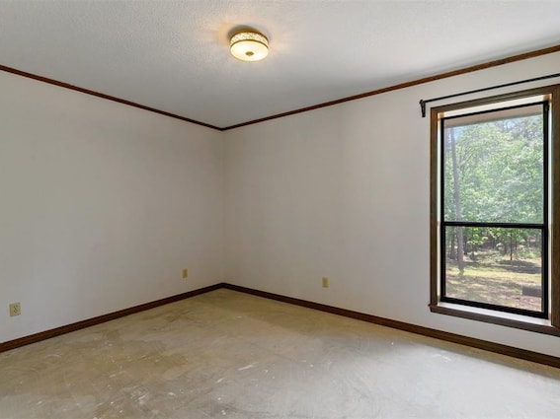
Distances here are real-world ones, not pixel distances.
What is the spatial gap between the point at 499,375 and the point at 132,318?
3514 mm

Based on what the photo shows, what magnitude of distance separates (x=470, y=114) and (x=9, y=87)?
13.9 feet

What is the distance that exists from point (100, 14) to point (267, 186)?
268cm

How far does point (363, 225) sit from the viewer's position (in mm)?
3336

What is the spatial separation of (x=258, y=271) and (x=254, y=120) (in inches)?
86.0

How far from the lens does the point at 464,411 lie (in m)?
1.87

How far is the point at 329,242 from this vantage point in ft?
11.9

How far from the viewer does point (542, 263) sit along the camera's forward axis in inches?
99.8

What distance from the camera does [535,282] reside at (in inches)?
101

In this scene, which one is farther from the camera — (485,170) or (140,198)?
(140,198)

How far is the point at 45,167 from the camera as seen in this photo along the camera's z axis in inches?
116

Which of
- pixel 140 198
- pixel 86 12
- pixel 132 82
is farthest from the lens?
pixel 140 198

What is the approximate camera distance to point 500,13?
196 cm

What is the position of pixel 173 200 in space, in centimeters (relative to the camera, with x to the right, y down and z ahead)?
(-145, -12, 412)

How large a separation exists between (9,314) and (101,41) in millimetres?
2481

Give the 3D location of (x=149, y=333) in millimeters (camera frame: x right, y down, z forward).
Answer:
(-1301, 1243, 3029)

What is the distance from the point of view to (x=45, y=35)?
2210 millimetres

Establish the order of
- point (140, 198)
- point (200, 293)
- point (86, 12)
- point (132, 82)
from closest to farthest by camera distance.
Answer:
1. point (86, 12)
2. point (132, 82)
3. point (140, 198)
4. point (200, 293)

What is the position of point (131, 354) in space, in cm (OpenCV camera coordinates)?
(-127, 124, 260)

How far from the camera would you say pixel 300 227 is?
12.8ft

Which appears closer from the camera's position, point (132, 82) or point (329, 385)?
point (329, 385)

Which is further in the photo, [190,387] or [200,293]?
[200,293]

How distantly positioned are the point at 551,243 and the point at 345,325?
194 centimetres
